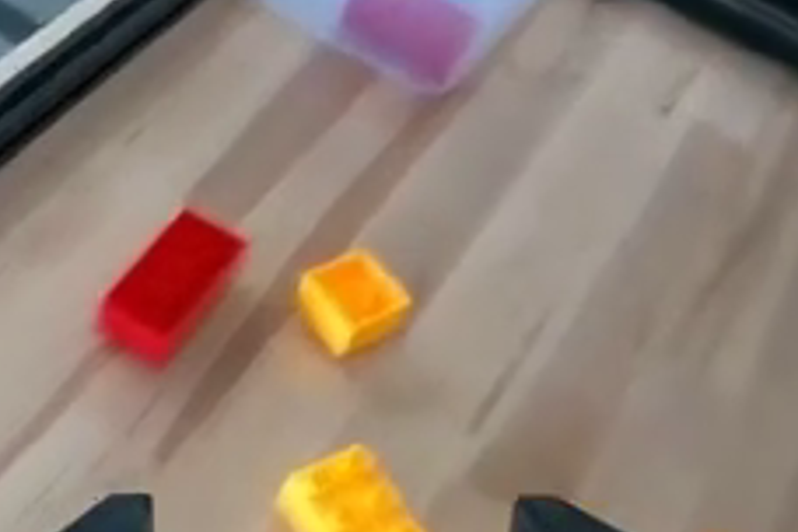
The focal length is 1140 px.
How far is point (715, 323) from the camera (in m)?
0.523
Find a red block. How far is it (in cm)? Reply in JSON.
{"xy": [166, 288], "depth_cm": 44.3}
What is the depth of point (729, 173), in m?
0.590
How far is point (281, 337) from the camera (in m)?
0.468
